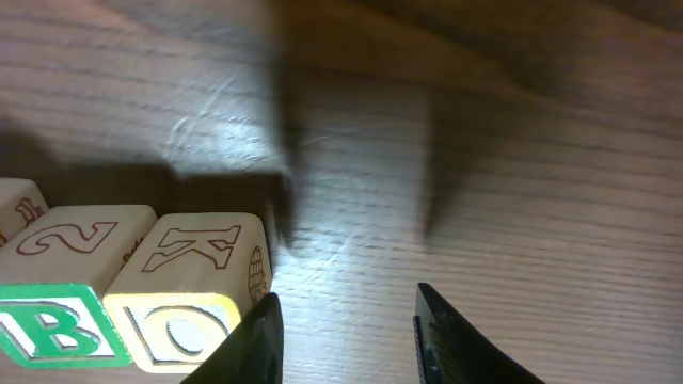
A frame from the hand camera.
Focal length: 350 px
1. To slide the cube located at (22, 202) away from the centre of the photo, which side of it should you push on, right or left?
right
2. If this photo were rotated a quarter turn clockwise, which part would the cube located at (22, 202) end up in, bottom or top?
top
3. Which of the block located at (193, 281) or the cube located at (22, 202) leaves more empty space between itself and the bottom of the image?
the cube
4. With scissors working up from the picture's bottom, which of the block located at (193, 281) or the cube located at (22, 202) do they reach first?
the block
